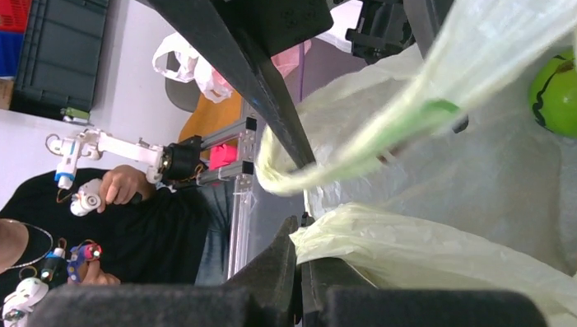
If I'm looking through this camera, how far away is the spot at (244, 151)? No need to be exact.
Approx. 35 in
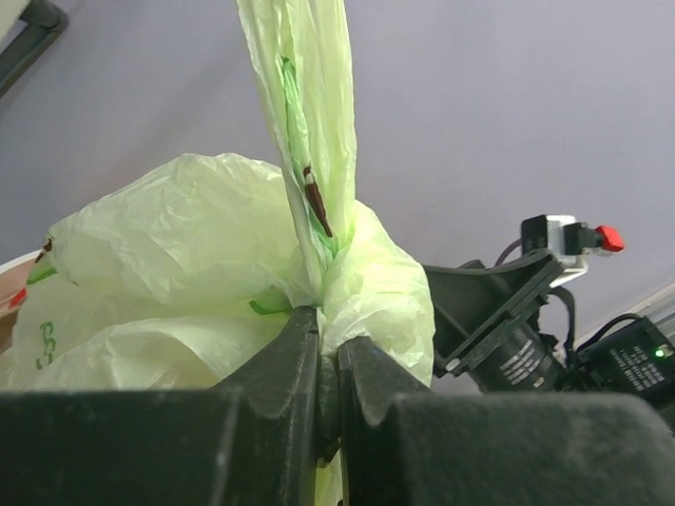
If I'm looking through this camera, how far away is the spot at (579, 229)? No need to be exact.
Approx. 13 in
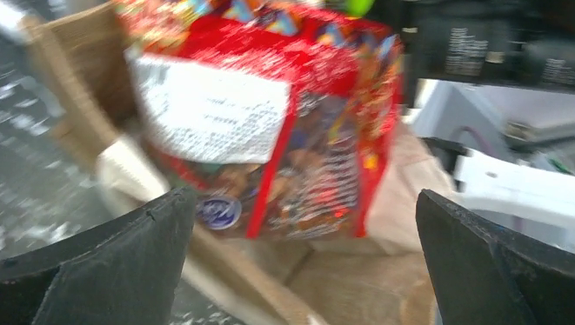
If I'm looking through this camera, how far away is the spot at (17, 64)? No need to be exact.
Approx. 16 in
